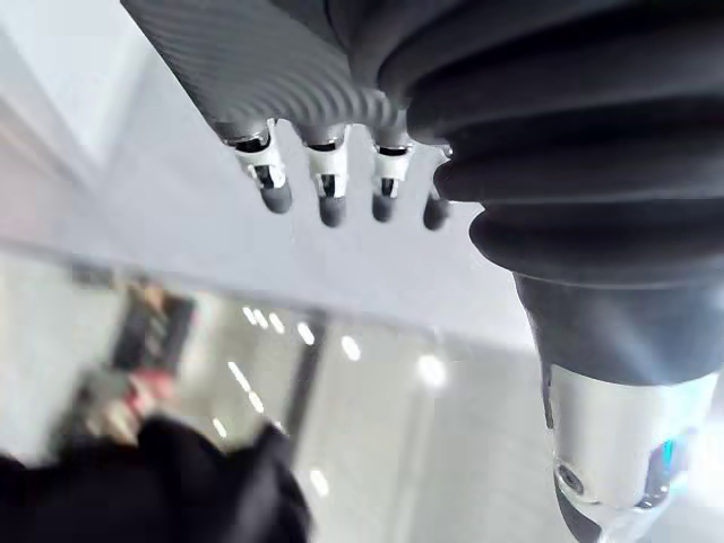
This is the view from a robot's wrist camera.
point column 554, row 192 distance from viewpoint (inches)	2.2
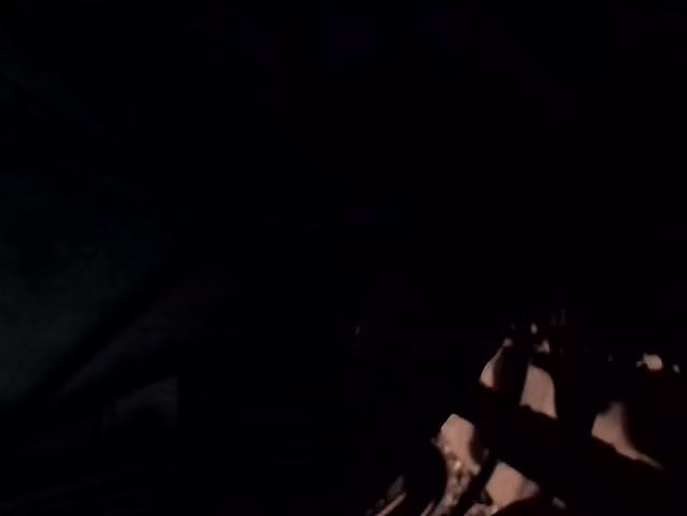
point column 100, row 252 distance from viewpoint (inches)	4.4
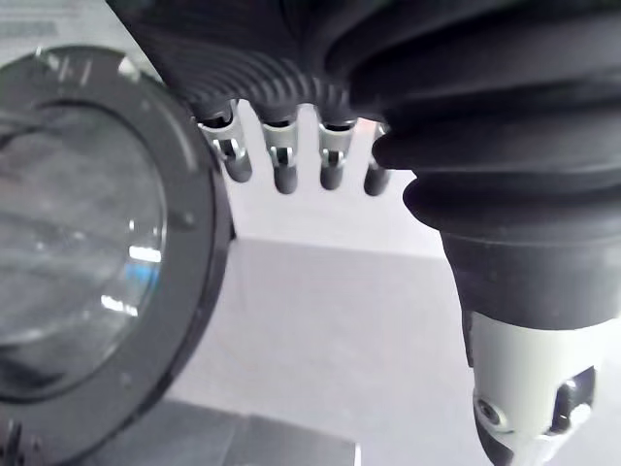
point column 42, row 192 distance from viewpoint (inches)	7.3
